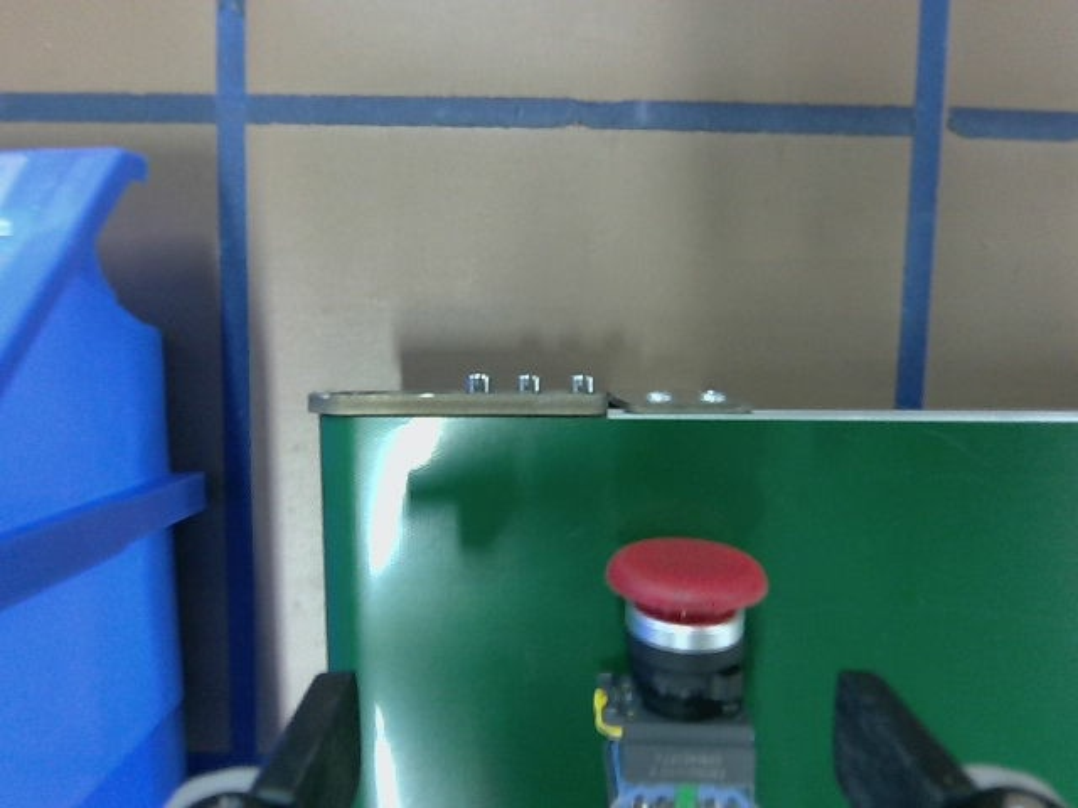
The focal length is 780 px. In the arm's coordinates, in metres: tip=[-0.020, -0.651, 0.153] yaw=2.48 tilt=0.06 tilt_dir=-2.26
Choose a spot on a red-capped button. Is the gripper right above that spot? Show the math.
Red-capped button: pixel (691, 581)
Going straight down, the gripper lands at: (590, 604)
Gap right in the picture ≈ 0.027 m
Gap up in the picture ≈ 0.008 m
Picture right, in the arm's axes = (cos(yaw), sin(yaw)) = (cos(2.48), sin(2.48)) = (-0.789, 0.614)
Picture up, in the arm's axes = (-sin(yaw), cos(yaw)) = (-0.614, -0.789)
Move = gap right * picture right + gap up * picture up = 0.027 * (-0.789, 0.614) + 0.008 * (-0.614, -0.789) = (-0.026, 0.010) m
New position = tip + move = (-0.020, -0.651) + (-0.026, 0.010) = (-0.046, -0.641) m
Distance to move = sqrt((-0.026)^2 + 0.010^2) = 0.028 m
Lined up (within 0.02 m)? 0.028 >= 0.02, so no
